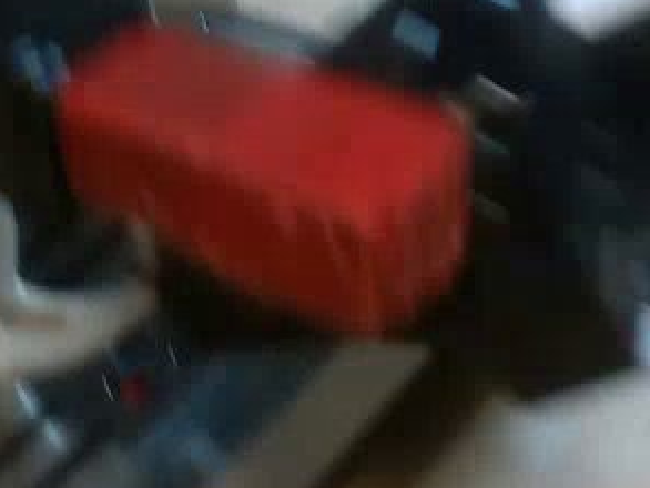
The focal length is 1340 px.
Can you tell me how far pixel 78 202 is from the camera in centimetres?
16.3

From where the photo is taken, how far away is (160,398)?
0.311 metres

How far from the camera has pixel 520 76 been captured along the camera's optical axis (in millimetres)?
210

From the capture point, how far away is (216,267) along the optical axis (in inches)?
6.06

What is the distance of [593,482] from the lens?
35.4cm

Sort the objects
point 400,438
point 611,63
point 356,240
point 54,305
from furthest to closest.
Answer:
point 400,438 → point 54,305 → point 611,63 → point 356,240

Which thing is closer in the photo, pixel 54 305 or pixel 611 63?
pixel 611 63

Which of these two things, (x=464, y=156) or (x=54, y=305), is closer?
(x=464, y=156)

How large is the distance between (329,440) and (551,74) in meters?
0.153

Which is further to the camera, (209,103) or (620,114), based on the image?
(620,114)

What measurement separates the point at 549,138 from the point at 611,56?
1.7 centimetres

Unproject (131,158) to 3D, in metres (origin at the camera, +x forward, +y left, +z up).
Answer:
(0.154, 0.022, 0.010)

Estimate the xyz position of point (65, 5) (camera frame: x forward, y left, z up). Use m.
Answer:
(0.167, 0.032, 0.029)

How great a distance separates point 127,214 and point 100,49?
20 mm

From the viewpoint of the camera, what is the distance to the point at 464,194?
0.496ft

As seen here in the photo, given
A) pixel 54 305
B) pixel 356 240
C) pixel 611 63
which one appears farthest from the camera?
pixel 54 305

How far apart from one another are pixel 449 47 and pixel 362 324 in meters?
0.093

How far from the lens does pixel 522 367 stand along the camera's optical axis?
0.639 ft

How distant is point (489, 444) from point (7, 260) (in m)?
0.148

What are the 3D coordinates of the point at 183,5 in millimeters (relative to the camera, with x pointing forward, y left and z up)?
(435, 45, 76)

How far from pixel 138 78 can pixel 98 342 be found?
153 mm

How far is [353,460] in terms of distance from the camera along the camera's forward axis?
36.5 centimetres

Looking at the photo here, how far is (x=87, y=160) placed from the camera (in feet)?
0.519
